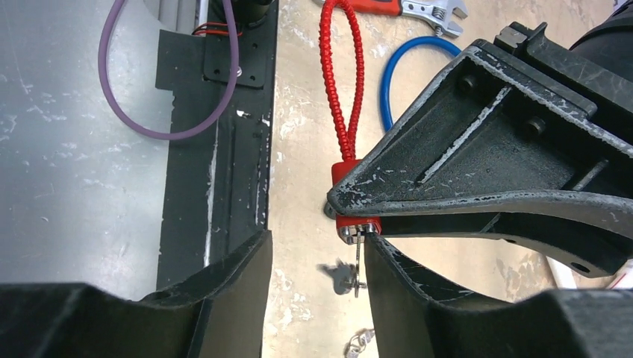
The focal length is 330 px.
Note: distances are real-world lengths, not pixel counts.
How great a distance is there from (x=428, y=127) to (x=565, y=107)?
0.05 m

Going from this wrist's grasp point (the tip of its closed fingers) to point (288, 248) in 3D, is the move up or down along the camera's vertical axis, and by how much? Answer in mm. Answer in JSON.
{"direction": "down", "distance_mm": 52}

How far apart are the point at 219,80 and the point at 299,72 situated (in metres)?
0.10

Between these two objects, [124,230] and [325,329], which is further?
[325,329]

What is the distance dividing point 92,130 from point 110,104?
0.03 metres

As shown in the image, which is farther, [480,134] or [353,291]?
[353,291]

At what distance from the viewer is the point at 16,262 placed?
0.29 meters

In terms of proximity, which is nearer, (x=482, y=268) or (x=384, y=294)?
(x=384, y=294)

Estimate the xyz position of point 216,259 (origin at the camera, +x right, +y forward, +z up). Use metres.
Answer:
(-0.117, 0.354, -0.083)

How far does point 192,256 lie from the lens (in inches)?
13.56

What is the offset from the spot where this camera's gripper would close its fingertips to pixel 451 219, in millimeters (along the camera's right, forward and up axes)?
(65, 9, 9)

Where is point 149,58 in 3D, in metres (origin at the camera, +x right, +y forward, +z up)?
(-0.185, 0.344, 0.134)

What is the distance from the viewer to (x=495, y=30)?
538 millimetres

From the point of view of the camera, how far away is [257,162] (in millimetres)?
382

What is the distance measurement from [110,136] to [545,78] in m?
0.36

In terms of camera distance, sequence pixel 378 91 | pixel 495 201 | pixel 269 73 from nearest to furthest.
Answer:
pixel 495 201 < pixel 269 73 < pixel 378 91

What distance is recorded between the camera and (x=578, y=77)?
0.11 metres

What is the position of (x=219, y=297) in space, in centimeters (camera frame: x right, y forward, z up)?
(-2.2, 7.0, -2.5)

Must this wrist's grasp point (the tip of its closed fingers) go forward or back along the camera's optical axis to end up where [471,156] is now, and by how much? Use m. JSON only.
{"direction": "back", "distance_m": 0.021}

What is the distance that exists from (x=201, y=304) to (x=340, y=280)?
36.4 cm

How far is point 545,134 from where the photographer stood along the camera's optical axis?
4.68 inches

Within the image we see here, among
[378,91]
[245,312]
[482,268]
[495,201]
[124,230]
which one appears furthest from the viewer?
[482,268]

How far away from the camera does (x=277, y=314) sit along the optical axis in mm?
379

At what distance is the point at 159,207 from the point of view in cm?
33.7

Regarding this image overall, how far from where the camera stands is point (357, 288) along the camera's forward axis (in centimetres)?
41.0

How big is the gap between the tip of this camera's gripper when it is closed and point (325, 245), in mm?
263

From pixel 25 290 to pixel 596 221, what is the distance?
5.75 inches
